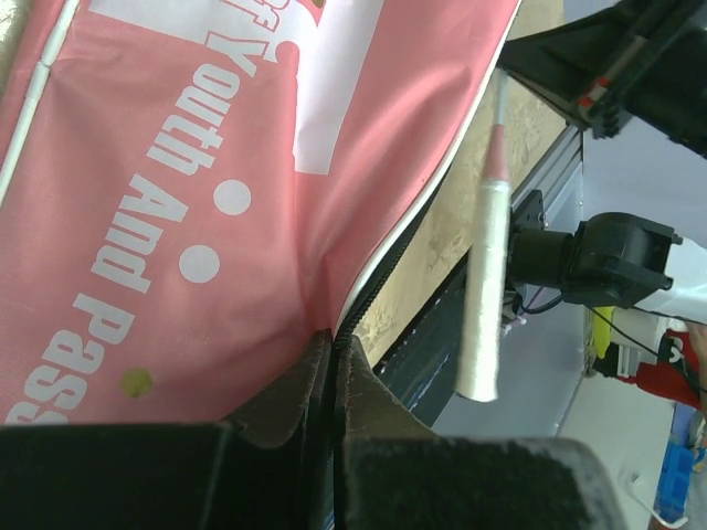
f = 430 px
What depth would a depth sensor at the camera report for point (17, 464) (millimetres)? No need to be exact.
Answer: 31 millimetres
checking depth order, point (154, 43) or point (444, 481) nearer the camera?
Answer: point (444, 481)
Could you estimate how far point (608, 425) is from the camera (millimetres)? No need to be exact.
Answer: 2241 millimetres
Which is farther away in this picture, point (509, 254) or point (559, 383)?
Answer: point (559, 383)
